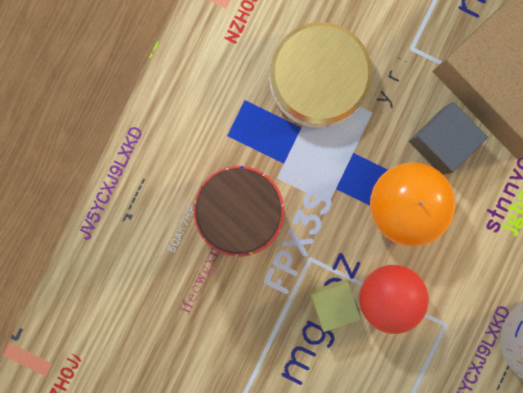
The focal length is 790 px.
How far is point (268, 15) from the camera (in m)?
0.688
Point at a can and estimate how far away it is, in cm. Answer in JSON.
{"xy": [320, 74], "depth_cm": 65.1}
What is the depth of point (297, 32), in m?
0.652
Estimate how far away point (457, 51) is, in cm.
63.5
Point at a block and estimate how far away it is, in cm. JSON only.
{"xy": [334, 305], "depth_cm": 64.9}
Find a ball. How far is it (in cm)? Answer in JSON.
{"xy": [394, 299], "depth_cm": 62.5}
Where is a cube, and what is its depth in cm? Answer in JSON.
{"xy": [448, 139], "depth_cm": 64.4}
